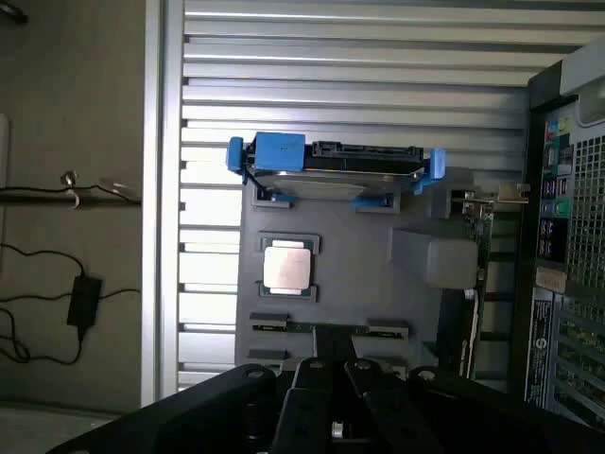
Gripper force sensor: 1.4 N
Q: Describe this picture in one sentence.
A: A black gripper is over a ribbed metal table where computer parts, including a processor chip and a drive in a blue bracket, sit on a dark gray holder beside an open computer case.
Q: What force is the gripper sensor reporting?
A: 1.4 N
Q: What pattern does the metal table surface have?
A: It has parallel ridges with grooves between them.
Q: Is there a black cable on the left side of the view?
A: Yes, there is.
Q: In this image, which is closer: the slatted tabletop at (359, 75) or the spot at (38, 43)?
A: The slatted tabletop at (359, 75)
